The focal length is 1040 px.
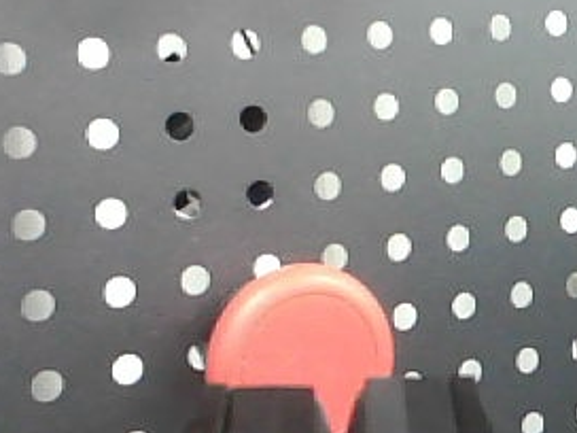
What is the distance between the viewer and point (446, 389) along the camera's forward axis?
11.0cm

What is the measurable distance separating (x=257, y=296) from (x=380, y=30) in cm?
6.6

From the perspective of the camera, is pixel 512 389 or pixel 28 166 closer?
pixel 28 166

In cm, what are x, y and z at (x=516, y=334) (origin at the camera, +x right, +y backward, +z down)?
(5.3, -24.1, 2.7)

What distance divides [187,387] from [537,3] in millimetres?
117

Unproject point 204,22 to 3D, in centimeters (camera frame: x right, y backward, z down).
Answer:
(-1.7, -20.8, -3.9)

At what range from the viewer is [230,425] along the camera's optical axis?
109 mm

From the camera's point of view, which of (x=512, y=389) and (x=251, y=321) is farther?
(x=512, y=389)

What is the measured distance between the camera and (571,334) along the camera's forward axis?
0.248 m

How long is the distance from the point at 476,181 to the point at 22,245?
0.326 ft

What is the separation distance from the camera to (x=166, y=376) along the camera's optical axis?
0.692ft

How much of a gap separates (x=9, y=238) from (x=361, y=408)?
0.355ft

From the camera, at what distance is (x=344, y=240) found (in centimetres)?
22.3

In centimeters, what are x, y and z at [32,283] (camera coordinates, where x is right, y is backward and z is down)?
(-4.8, -19.9, 1.2)

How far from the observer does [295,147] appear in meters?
0.217

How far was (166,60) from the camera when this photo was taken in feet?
0.679

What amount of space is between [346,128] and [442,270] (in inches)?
1.54

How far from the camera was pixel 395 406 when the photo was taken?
10.7 cm

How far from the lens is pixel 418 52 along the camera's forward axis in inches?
8.92
